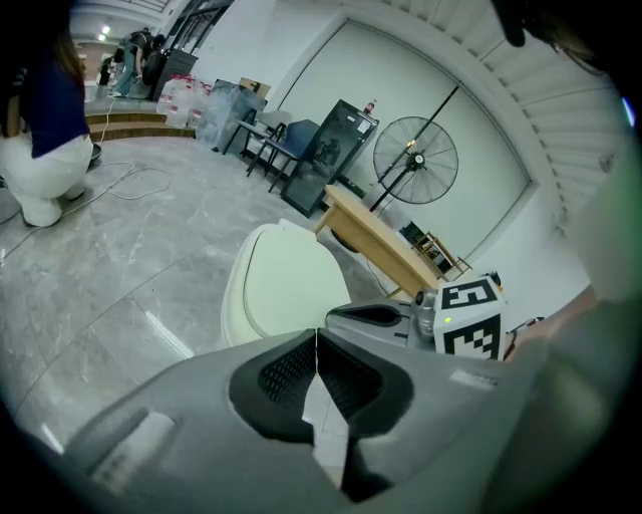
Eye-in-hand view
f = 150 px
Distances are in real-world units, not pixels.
d(the spot at x=314, y=115, the spot at x=409, y=269): 7.0 ft.
est. distance the spot at x=352, y=229 to the spot at x=288, y=208: 2.9 ft.
nearer item, the spot at x=352, y=229 vs the spot at x=356, y=307: The spot at x=356, y=307.
the spot at x=277, y=131 depth estimate: 4.3 ft.
camera-nearest of the spot at x=351, y=270 and the spot at x=409, y=269: The spot at x=409, y=269.
